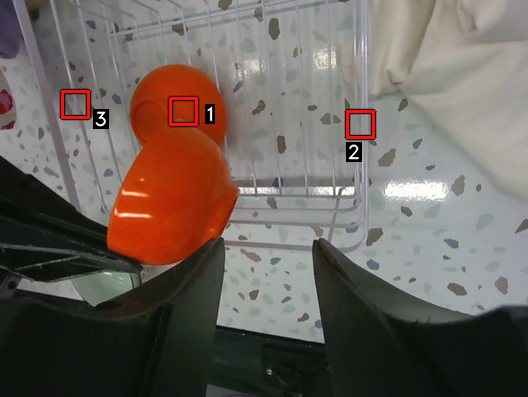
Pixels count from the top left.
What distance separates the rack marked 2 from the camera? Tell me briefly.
Estimated at 33.5 cm.
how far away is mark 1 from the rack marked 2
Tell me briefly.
Close to 18.0 cm.
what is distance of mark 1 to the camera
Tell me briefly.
It's about 31.5 cm away.
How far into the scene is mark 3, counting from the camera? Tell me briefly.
Roughly 44.4 cm from the viewpoint.
